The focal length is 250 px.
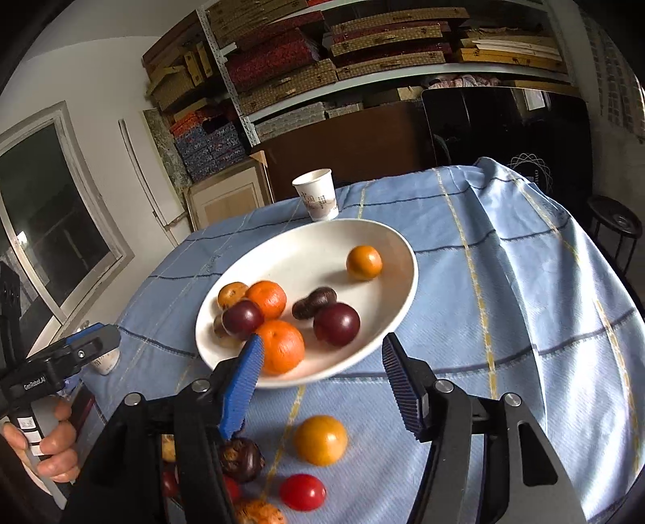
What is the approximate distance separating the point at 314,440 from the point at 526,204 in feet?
1.34

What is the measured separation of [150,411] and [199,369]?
218mm

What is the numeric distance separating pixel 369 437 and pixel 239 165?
55.81 inches

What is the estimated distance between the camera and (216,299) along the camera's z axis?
306mm

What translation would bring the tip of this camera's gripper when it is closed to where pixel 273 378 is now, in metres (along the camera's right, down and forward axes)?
(-0.041, 0.046, 0.055)

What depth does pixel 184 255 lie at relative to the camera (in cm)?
57.4

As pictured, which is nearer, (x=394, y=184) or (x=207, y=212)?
(x=394, y=184)

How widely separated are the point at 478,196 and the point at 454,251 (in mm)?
144

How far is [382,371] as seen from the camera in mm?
190

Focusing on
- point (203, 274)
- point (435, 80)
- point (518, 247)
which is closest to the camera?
point (518, 247)

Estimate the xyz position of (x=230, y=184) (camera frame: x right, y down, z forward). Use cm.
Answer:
(-54.5, -52.8, 130.8)

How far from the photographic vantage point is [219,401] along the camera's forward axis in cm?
6.8

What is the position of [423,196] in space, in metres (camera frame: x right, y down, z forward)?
(0.180, -0.144, 0.413)

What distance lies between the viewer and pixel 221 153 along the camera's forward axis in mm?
1346

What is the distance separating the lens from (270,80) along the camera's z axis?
0.94m

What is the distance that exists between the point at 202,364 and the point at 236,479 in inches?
6.15

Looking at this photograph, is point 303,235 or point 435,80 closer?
point 303,235

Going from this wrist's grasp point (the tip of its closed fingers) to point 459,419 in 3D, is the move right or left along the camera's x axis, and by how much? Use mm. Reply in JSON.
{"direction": "right", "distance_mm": 39}

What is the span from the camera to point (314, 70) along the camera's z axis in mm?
893

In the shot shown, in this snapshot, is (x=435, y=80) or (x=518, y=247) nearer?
(x=518, y=247)

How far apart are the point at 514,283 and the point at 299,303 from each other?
0.21 m

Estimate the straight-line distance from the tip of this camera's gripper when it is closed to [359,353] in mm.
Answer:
50

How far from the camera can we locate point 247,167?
1.25 meters

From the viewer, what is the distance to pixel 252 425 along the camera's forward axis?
18.2 centimetres

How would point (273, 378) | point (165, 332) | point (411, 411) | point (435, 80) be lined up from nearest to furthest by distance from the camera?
point (411, 411)
point (273, 378)
point (165, 332)
point (435, 80)

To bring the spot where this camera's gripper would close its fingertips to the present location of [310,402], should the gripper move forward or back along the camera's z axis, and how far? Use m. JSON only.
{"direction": "forward", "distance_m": 0.058}

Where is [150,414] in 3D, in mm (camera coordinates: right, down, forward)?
(-59, 47, 59)
